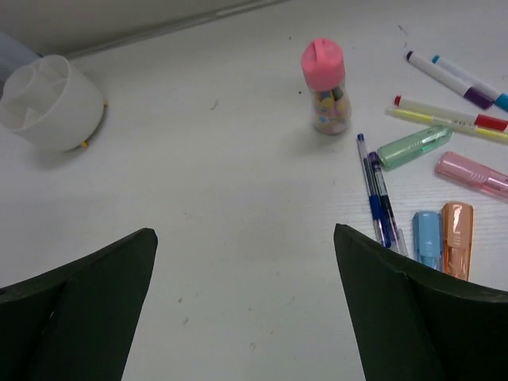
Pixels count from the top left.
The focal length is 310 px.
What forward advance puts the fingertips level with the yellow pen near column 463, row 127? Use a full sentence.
Along where the gripper points, the separation between its tips and the yellow pen near column 463, row 127 is 20.4 cm.
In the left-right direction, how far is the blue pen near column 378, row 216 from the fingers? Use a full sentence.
The left-right offset of the blue pen near column 378, row 216 with respect to the end effector is 14.3 cm right.
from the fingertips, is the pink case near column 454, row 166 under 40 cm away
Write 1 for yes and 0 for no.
1
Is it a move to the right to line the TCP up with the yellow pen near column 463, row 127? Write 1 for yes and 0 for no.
1
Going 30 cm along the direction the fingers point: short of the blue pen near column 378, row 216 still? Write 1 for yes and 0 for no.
0
